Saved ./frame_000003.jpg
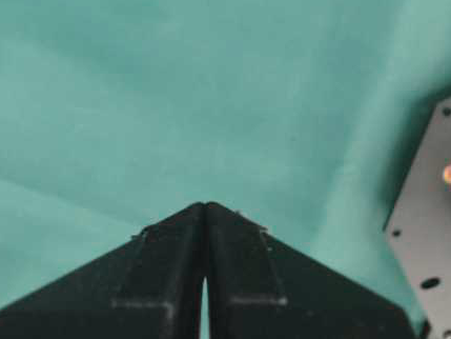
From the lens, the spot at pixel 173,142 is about 35.9 centimetres away.
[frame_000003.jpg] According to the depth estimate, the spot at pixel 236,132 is 35.5 centimetres from the camera.
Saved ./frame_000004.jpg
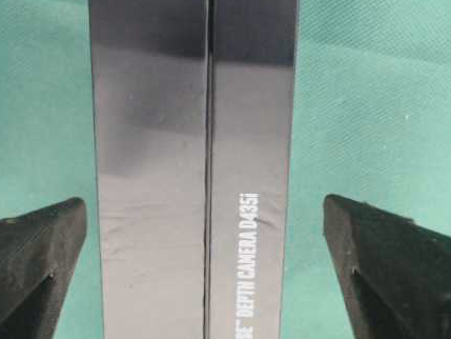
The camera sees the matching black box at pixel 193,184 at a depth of 18.5 centimetres.
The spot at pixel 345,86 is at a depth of 26.3 centimetres.
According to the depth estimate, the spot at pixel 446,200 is 27.5 centimetres from the camera.
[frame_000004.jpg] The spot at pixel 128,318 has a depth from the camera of 19.9 centimetres.
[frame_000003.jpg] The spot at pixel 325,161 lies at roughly 35.6 centimetres from the camera.
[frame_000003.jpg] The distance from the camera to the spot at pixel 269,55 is 34.0 centimetres.
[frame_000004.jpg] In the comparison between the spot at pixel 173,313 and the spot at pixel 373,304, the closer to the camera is the spot at pixel 373,304.
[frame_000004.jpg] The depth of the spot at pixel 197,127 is 18.0 centimetres.
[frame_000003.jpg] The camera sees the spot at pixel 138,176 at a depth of 36.7 centimetres.
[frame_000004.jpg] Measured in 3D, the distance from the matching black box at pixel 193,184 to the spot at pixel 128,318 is 4.7 centimetres.
